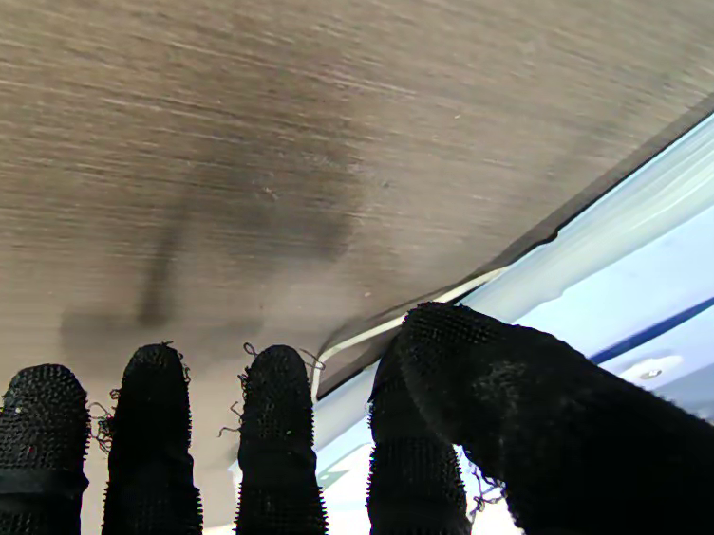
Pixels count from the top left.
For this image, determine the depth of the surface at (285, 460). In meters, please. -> roughly 0.115 meters
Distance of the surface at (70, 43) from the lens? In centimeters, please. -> roughly 6.6 centimeters
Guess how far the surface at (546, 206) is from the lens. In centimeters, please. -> roughly 13.6 centimeters
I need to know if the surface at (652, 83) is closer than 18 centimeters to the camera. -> yes
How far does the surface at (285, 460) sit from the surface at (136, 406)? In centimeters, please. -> roughly 3.7 centimeters
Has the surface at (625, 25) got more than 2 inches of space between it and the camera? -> yes
